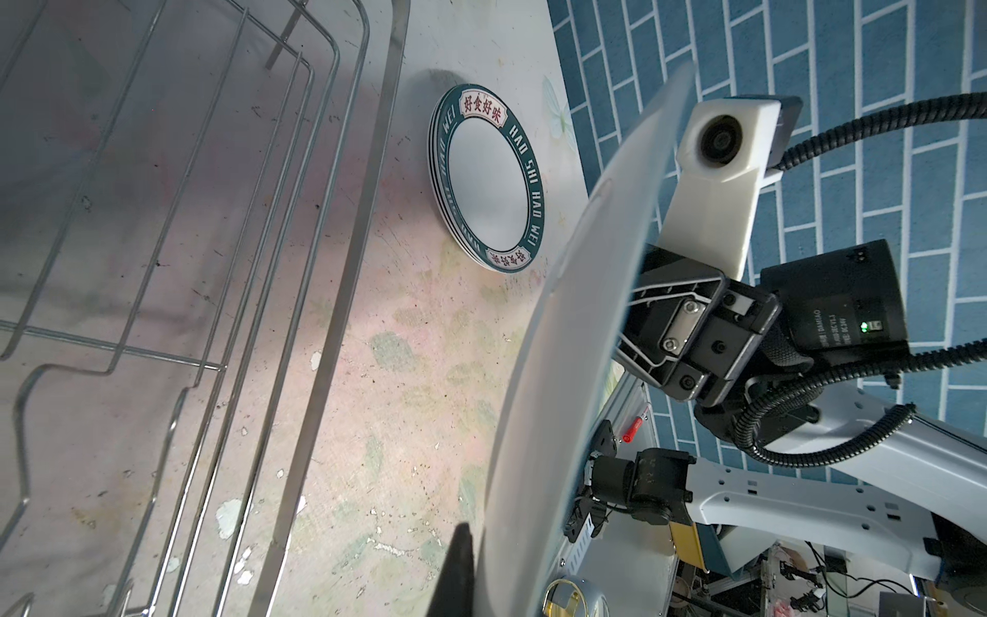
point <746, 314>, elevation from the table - 241 mm
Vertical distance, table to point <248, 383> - 0 mm
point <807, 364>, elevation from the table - 263 mm
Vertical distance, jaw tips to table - 192 mm
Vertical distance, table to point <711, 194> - 232 mm
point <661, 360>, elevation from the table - 207 mm
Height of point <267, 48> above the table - 0 mm
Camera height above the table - 259 mm
